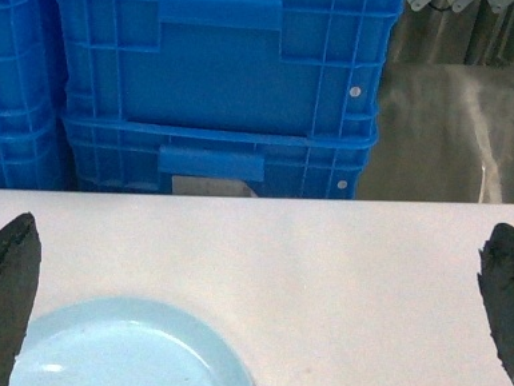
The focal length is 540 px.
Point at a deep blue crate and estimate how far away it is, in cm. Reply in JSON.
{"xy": [234, 50], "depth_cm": 48.3}
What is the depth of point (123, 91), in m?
0.510
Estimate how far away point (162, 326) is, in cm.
37.7
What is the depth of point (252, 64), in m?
0.490
